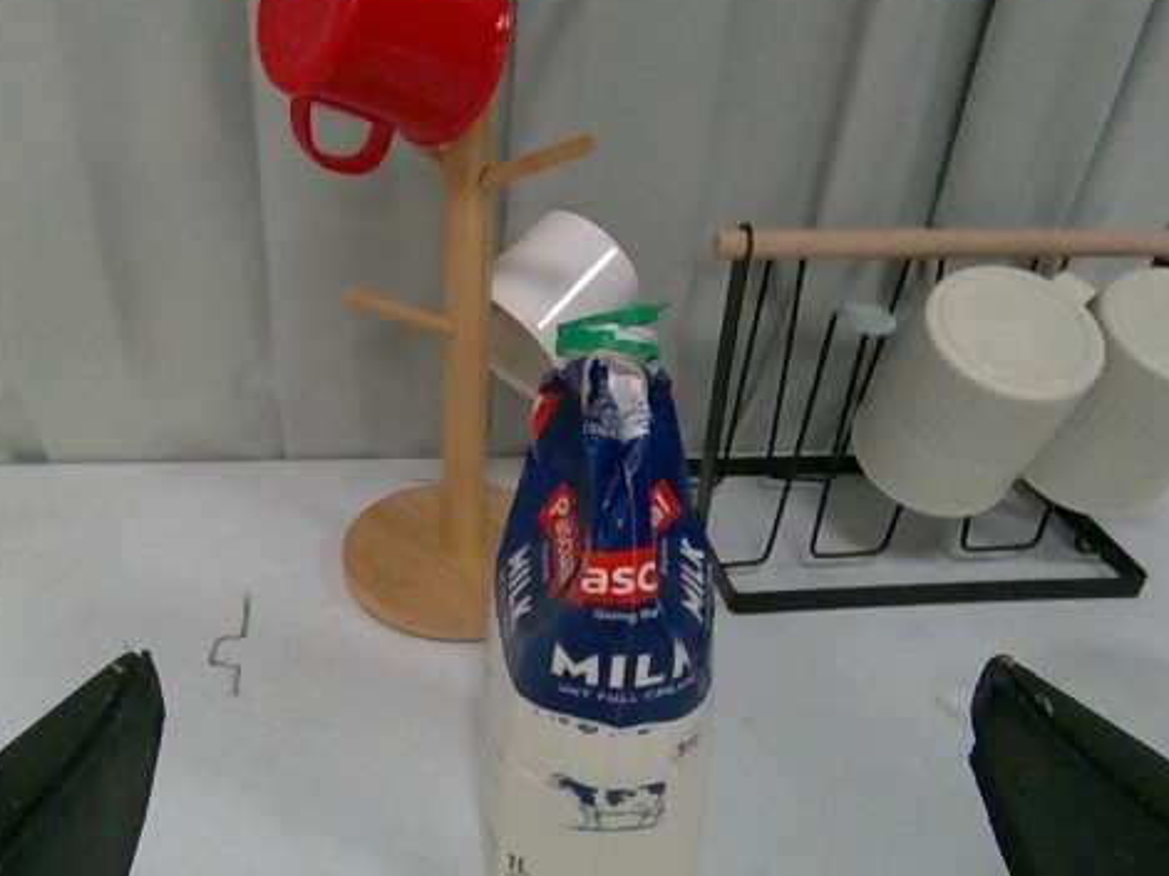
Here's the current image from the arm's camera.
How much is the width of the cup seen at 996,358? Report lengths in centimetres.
That'd be about 7.4 centimetres.
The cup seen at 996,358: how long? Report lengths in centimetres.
Somewhere around 12.3 centimetres.
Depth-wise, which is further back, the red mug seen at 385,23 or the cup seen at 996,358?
The cup is the farther one.
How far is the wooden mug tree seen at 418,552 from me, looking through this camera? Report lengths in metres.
The wooden mug tree seen at 418,552 sits about 0.516 metres away.
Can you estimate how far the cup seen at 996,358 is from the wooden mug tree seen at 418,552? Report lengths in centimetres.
It comes to 28.2 centimetres.
